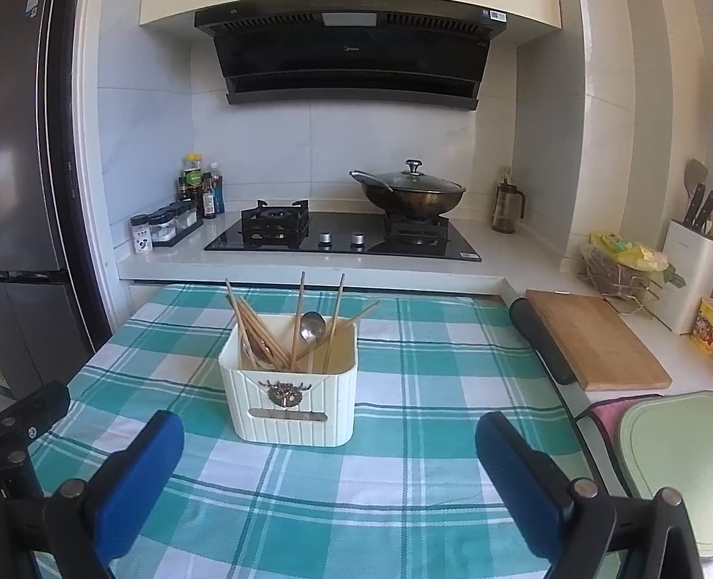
From where the camera stands, is the spot at pixel (281, 141) or the spot at pixel (261, 345) closer?
Answer: The spot at pixel (261, 345)
Roughly how far is the spot at pixel (241, 193) from the spot at pixel (511, 229) in the actual scene, in inches?
Answer: 40.8 inches
Need the closer of the spot at pixel (552, 449) and the spot at pixel (241, 193) to the camera.
Answer: The spot at pixel (552, 449)
From where the camera stands, is the spot at pixel (393, 422) or the spot at pixel (516, 158) closer?
Answer: The spot at pixel (393, 422)
distance camera the spot at pixel (511, 229)
I need it in inches.
Answer: 47.1 inches
